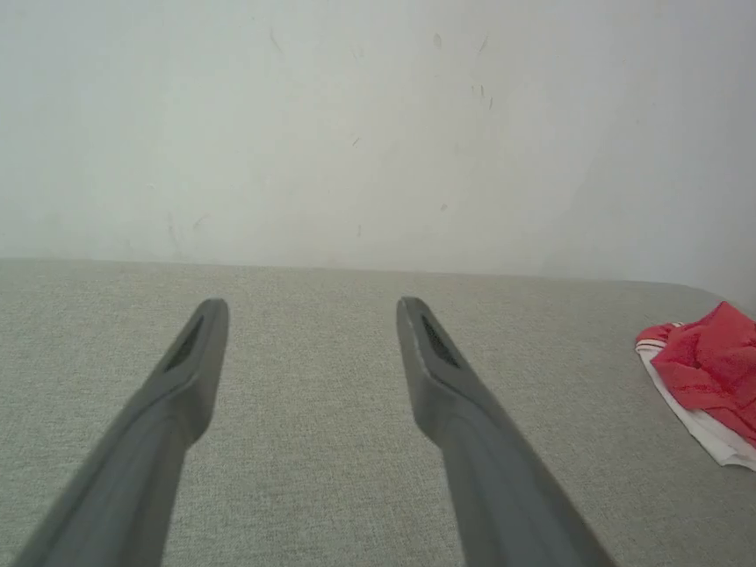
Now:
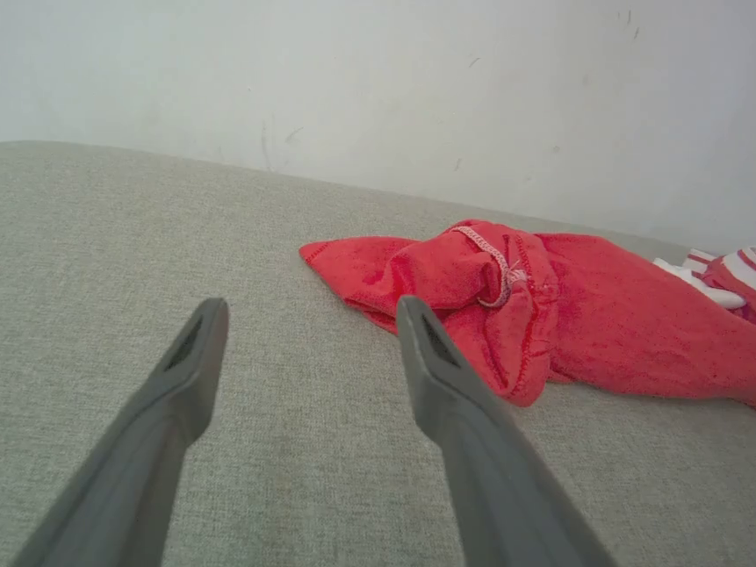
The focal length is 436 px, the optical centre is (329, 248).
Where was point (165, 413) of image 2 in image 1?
on the gripper
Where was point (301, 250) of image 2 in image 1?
hidden
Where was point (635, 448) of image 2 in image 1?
hidden
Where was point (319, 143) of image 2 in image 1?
[225, 227]
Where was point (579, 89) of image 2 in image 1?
[452, 155]
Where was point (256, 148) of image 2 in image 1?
[164, 238]
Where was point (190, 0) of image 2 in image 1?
[82, 110]
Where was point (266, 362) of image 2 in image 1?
hidden
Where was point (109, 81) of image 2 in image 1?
[6, 190]
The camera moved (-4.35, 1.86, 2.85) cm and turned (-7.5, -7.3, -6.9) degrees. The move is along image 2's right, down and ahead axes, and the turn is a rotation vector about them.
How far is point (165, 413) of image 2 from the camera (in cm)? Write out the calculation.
In image 1: it moves with the camera, so can't triangulate
Depth ~ 7.3 cm
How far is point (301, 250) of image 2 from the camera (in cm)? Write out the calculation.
In image 1: hidden, so can't triangulate
Depth ~ 29.4 cm
